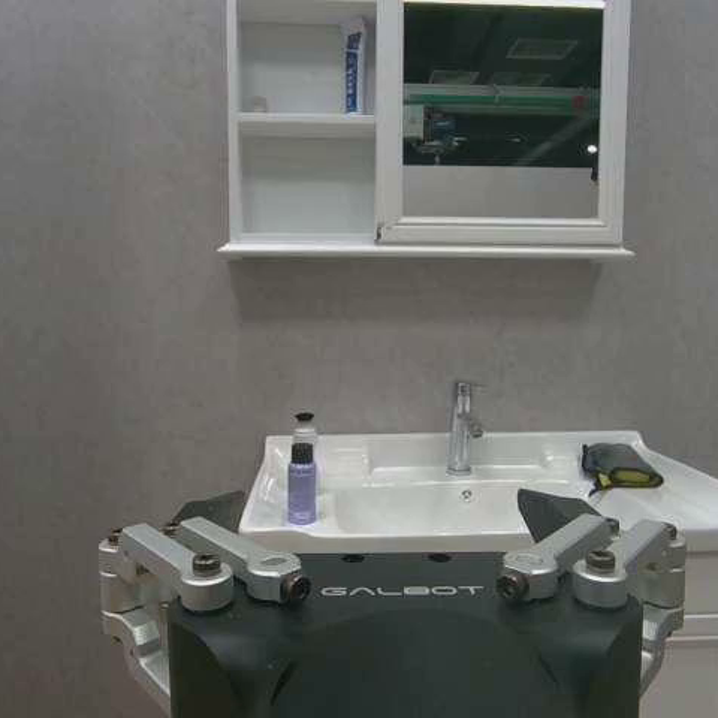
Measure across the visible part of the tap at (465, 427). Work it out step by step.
True size ≈ 18.9 cm
Edge pixels: (463, 474), (469, 381)
Apparent size = √((469 - 463)² + (474 - 381)²) = 93 px
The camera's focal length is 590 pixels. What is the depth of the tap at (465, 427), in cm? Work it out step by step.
Distance from the camera = focal length × true size / apparent size = 590 × 18.9 / 93 = 119.9 cm
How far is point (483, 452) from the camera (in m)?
1.227
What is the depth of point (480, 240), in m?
1.111
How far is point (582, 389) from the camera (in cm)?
125.4
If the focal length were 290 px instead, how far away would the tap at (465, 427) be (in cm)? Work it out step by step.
Distance from the camera = focal length × true size / apparent size = 290 × 18.9 / 93 = 58.9 cm
